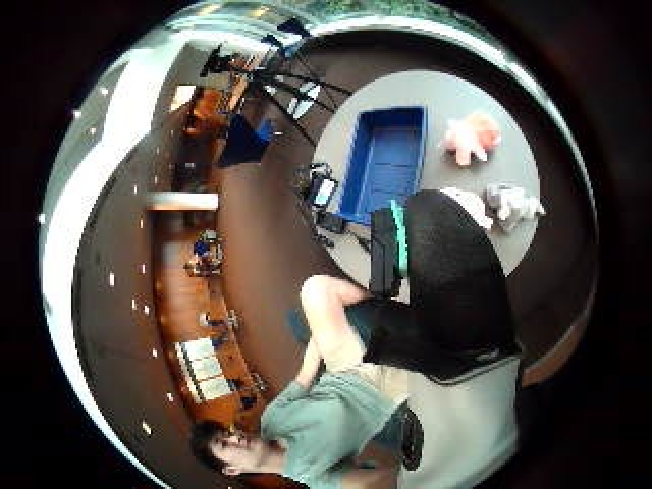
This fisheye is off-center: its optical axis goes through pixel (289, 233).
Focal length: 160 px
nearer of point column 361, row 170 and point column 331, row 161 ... Point column 361, row 170.
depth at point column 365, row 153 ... 50 centimeters.
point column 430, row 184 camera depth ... 35 centimeters.
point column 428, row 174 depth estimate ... 35 centimeters.
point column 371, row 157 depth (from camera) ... 50 centimeters.
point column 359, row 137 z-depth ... 46 centimeters.
